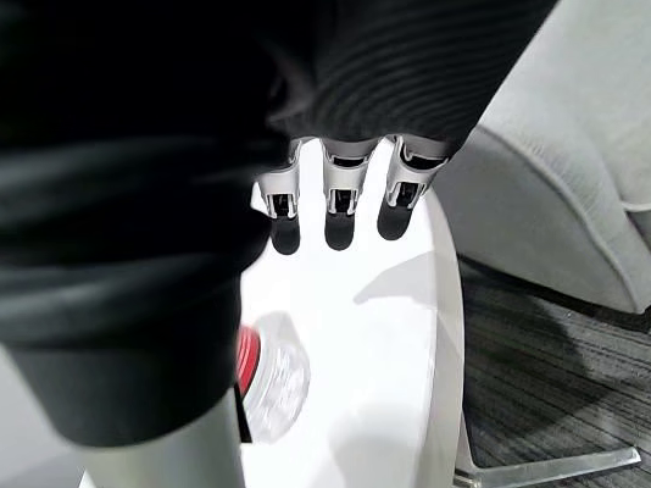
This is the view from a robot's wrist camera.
Operator: How far back from the lens is the bottle at 272,380 in inches? Answer in a sentence.
Robot: From the look of it, the bottle at 272,380 is 8.9 in from the camera.
Operator: How far back from the lens is the spot at 533,443 in inches? Answer in a sentence.
Robot: From the look of it, the spot at 533,443 is 23.5 in from the camera.
Operator: How far back from the lens is the spot at 576,342 in inches? Answer in a sentence.
Robot: From the look of it, the spot at 576,342 is 24.6 in from the camera.
